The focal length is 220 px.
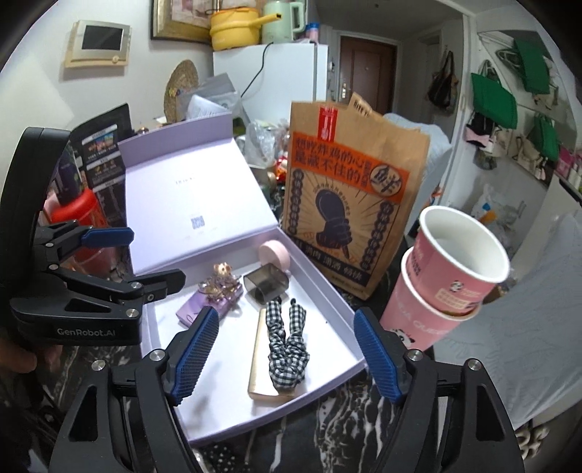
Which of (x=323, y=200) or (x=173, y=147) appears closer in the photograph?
(x=323, y=200)

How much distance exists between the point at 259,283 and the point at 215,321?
16.1cm

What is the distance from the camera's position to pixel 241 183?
0.345 metres

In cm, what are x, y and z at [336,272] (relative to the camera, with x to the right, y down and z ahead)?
(6.8, 3.3, 30.1)

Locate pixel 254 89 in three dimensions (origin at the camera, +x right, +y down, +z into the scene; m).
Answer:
(-0.136, -0.678, 0.776)

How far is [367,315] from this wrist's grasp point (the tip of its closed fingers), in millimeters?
47

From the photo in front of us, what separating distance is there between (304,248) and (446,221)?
198mm

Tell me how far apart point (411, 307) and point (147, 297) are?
0.627 ft

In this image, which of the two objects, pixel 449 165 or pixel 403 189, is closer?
pixel 403 189

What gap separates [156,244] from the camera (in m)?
0.274

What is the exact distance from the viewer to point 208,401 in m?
0.190

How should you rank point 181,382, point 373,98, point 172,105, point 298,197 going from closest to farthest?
point 181,382
point 298,197
point 172,105
point 373,98

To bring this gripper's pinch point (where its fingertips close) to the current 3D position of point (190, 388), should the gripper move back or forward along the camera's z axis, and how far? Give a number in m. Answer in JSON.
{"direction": "back", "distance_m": 0.057}

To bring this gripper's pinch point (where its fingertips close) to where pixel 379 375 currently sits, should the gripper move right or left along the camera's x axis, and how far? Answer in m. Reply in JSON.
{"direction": "right", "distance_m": 0.038}

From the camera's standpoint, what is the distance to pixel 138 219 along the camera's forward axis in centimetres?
28.3

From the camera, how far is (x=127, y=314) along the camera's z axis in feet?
0.309

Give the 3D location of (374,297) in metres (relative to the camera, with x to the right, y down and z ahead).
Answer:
(0.126, 0.071, 0.299)

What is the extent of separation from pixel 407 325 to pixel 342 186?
0.158 metres

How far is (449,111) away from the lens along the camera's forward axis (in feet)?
4.143

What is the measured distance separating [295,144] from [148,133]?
0.885ft

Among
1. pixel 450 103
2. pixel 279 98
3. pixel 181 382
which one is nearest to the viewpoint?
pixel 181 382

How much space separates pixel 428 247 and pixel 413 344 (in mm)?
100

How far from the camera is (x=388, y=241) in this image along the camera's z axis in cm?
22.8

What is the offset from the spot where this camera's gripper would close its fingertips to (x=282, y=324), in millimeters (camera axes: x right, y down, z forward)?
(-6, 38, 81)

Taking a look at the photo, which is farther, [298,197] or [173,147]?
[173,147]

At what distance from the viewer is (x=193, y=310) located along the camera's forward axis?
0.260 m

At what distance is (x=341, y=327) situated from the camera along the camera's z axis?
24.4cm
